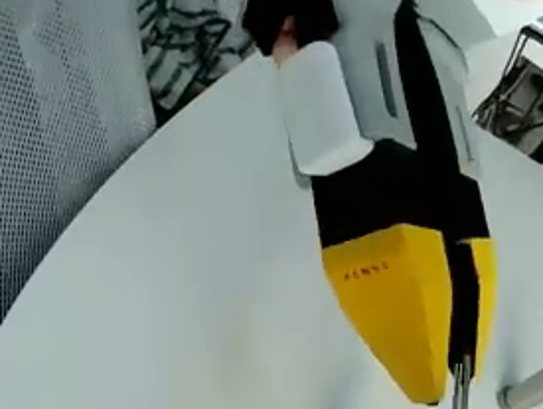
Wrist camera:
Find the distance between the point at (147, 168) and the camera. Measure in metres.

0.302 meters.

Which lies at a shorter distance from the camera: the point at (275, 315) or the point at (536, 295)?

The point at (275, 315).

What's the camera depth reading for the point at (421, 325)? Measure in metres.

0.092 meters.

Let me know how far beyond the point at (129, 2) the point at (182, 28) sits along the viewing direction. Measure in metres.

0.501 meters.

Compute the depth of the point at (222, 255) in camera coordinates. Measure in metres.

0.265 meters.

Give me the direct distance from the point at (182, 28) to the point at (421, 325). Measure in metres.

0.825 meters.

